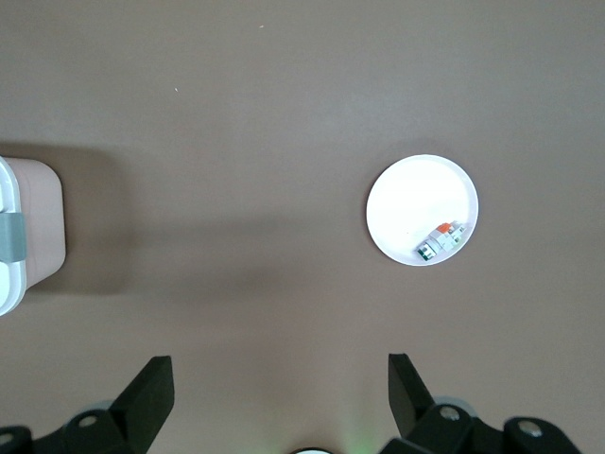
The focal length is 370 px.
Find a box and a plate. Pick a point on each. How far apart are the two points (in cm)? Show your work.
Box: pixel (8, 236), depth ≈ 46.1 cm
Plate: pixel (401, 200), depth ≈ 61.1 cm
Difference in the image plane ≈ 54.1 cm
Depth difference = 61.1 - 46.1 = 15.0 cm
Distance = sqrt(difference in the image plane^2 + depth difference^2) = sqrt(54.1^2 + 15.0^2) = 56.1 cm
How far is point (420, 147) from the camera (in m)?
0.601
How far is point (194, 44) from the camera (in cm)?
57.1
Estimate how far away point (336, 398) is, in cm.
68.0
